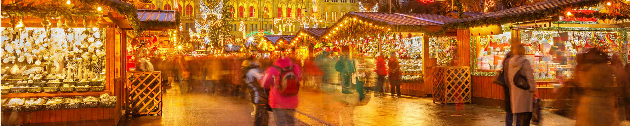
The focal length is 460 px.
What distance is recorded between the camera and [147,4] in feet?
50.0

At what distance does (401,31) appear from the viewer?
1113 cm

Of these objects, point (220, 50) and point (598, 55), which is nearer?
point (598, 55)

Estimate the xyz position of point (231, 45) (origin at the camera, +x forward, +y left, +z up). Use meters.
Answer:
(48.28, 8.80, 1.81)

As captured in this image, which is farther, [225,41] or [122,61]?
[225,41]

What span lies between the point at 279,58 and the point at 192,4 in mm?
63329

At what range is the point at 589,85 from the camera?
14.0ft

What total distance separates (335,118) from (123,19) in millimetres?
3809

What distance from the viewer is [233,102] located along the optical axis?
34.9 feet

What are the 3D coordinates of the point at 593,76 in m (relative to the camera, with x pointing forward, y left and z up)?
(4.24, -2.57, -0.12)

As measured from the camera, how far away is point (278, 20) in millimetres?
25750

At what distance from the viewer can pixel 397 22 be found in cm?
1148

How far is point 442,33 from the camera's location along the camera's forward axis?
432 inches

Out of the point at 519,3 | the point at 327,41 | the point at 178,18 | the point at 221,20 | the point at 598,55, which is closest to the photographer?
the point at 598,55

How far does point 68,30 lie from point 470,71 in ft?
26.6

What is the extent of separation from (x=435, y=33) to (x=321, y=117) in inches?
174

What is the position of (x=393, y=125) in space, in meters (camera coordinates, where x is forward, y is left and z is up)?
(7.11, -1.22, -0.97)

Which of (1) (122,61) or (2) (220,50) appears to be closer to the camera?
(1) (122,61)

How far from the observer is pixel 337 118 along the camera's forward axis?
311 inches

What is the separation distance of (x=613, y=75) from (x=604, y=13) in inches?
47.5

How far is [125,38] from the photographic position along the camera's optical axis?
27.8ft

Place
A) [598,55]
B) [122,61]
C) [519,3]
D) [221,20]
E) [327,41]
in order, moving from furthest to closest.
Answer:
[221,20] > [519,3] > [327,41] > [122,61] > [598,55]

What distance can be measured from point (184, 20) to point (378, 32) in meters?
57.7
